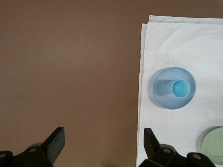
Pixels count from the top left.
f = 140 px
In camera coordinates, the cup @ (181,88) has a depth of 600mm.
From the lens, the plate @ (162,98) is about 636mm away.
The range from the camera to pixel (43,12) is 616mm.
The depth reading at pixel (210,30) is 591mm.
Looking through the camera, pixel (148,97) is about 648mm away.
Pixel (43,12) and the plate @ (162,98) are 684mm apart.
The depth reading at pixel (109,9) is 600mm.
